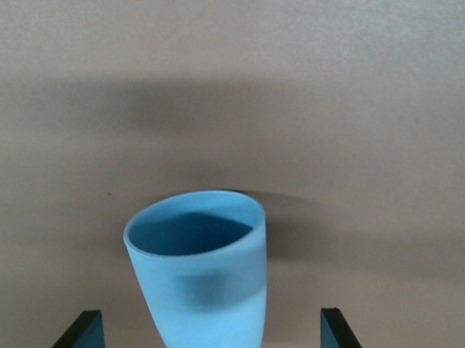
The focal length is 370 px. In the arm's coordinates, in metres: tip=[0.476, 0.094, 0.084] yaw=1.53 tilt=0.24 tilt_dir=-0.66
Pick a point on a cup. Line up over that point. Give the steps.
Cup: pixel (204, 286)
Where the gripper would land: (225, 275)
Error right in the picture ≈ -0.010 m
Error up in the picture ≈ -0.005 m
Picture right, in the arm's axes = (cos(yaw), sin(yaw)) = (cos(1.53), sin(1.53)) = (0.041, 0.999)
Picture up, in the arm's axes = (-sin(yaw), cos(yaw)) = (-0.999, 0.041)
Move = error right · picture right + error up · picture up = -0.010 · (0.041, 0.999) + (-0.005) · (-0.999, 0.041) = (0.005, -0.010) m
Goal = tip + move = (0.476, 0.094) + (0.005, -0.010) = (0.481, 0.084) m
Length of the move = √(0.005² + (-0.010)²) = 0.011 m
Lined up before moving (within 0.02 m)? 0.011 < 0.02, so yes
